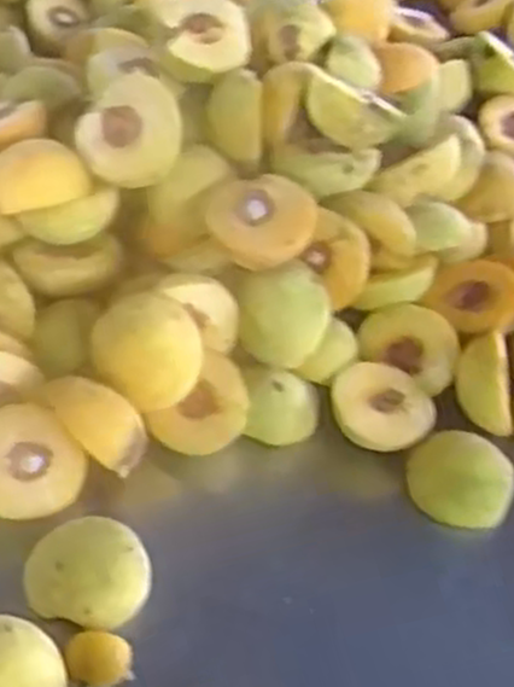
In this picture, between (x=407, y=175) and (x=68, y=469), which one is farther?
(x=407, y=175)

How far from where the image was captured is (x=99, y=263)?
1.865 ft

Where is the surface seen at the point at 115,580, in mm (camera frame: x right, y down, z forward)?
(-68, 114, 445)

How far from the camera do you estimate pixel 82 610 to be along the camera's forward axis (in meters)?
0.442

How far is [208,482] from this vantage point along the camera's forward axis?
21.51 inches

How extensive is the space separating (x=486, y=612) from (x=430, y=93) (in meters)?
0.320

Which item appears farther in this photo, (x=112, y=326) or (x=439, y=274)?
(x=439, y=274)

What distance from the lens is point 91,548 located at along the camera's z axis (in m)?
0.454

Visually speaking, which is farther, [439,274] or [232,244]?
[439,274]

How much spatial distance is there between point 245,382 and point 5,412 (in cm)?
14.4

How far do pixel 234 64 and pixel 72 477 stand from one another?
283 mm

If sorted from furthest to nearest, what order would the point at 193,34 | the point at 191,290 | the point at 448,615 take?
the point at 193,34 → the point at 191,290 → the point at 448,615

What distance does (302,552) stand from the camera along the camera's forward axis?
51.1cm

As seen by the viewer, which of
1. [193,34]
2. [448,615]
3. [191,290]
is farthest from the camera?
[193,34]

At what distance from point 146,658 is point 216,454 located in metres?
0.144

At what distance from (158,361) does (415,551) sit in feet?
0.571

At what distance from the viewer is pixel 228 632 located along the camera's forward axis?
18.29 inches

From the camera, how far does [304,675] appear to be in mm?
453

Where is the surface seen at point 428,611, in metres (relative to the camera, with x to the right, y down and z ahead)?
(0.090, 0.140, 0.489)

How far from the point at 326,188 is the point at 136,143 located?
0.115m

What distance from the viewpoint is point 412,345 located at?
589mm

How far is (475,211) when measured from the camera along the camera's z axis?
0.639 meters

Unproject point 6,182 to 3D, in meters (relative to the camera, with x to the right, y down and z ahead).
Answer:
(-0.141, -0.090, 0.538)
